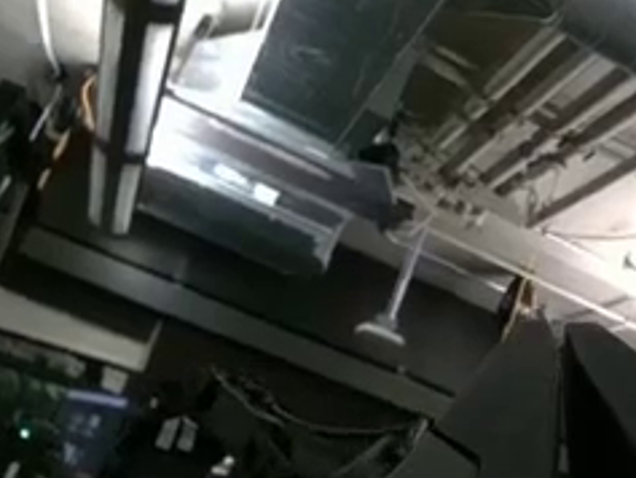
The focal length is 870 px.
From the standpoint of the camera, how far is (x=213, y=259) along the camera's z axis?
452.3 cm

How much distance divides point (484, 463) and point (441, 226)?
3884mm

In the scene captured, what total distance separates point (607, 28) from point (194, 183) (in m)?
2.659

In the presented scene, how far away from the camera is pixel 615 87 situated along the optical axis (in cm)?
268.9

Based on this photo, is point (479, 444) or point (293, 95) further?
point (293, 95)

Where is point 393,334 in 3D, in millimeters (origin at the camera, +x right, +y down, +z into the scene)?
(390, 479, 4434)

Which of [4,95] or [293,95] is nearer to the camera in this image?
[293,95]

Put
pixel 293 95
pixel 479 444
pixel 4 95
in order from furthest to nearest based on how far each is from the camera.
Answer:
1. pixel 4 95
2. pixel 293 95
3. pixel 479 444

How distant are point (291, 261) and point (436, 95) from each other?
4.850ft

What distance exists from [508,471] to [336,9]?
7.857 ft

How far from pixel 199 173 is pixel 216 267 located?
540mm

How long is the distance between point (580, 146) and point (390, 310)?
5.512ft

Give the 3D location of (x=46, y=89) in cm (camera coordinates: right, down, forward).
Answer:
(-117.4, -66.6, 420.5)

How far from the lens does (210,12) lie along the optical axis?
301.3 centimetres

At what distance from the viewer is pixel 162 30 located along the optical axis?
2.676m

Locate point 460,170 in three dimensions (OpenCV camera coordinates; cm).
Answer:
(57.9, -27.6, 350.5)

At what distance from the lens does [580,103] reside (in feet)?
9.389

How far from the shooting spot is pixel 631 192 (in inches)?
124.23

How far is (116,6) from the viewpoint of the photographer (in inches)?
101.54

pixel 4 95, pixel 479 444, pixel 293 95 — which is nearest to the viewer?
pixel 479 444

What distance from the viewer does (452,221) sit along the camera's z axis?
12.678 ft

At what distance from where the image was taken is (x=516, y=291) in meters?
4.258
